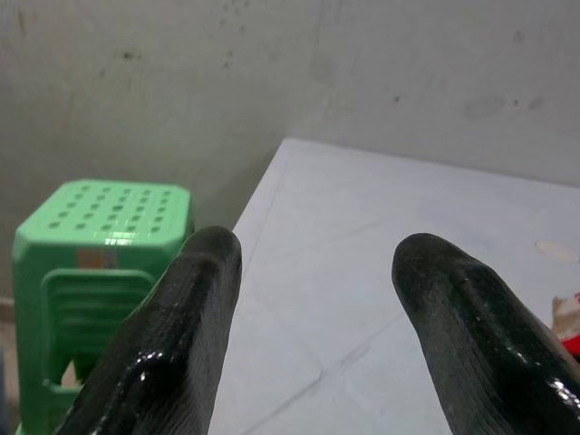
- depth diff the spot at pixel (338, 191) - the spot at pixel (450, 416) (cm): 46.8
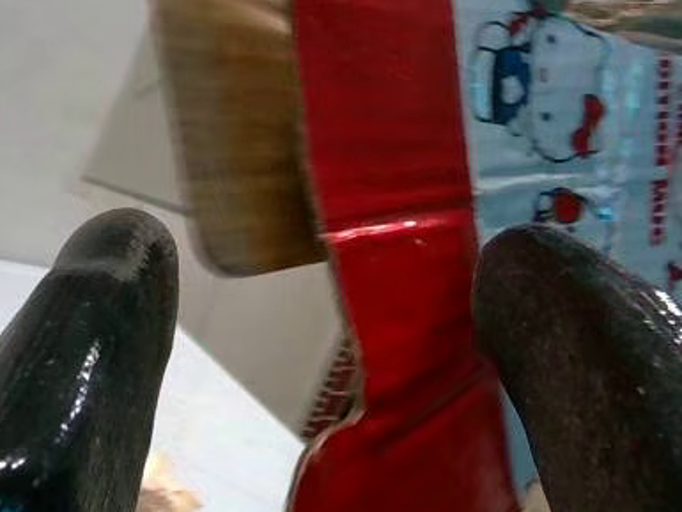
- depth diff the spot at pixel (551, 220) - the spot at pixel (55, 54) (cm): -68.3
